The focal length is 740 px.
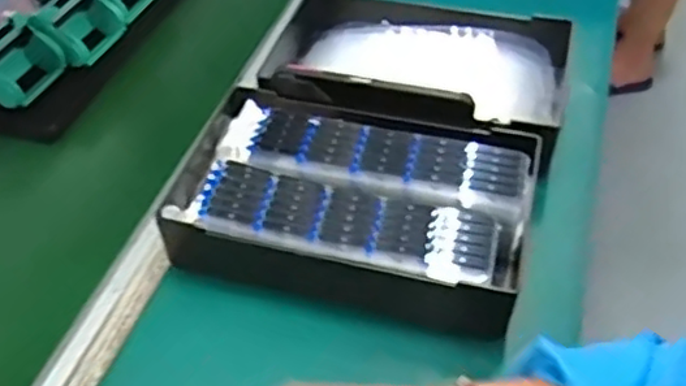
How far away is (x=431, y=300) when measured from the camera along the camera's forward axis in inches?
19.58

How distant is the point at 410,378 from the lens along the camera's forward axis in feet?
1.66

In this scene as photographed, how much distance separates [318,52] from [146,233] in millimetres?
246

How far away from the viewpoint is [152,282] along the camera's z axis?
555 millimetres

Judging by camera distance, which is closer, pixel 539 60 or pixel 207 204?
pixel 207 204

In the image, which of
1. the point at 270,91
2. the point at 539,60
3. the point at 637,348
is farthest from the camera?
the point at 539,60

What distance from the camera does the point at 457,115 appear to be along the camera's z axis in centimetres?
59.5

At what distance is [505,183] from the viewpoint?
1.765 feet

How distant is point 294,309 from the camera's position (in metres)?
0.53

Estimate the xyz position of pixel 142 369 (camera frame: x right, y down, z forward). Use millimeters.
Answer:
(-139, 123, 506)

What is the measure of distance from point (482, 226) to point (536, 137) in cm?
10.0

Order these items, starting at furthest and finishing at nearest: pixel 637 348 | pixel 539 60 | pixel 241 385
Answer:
pixel 539 60 > pixel 241 385 > pixel 637 348

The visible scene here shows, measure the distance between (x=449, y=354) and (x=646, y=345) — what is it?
14.2 centimetres

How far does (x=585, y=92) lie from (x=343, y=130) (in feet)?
0.93

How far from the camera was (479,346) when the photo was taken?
500mm

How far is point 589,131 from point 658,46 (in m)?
1.39

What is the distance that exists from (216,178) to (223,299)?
87 millimetres

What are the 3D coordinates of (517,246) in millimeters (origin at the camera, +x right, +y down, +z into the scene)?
(124, 39, 537)

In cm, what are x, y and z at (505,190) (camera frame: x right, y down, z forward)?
(11.5, -0.1, 53.5)

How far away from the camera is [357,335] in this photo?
1.680 feet

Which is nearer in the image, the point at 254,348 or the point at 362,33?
the point at 254,348

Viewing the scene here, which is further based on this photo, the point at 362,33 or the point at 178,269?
the point at 362,33

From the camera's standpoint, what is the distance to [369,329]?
0.51 m
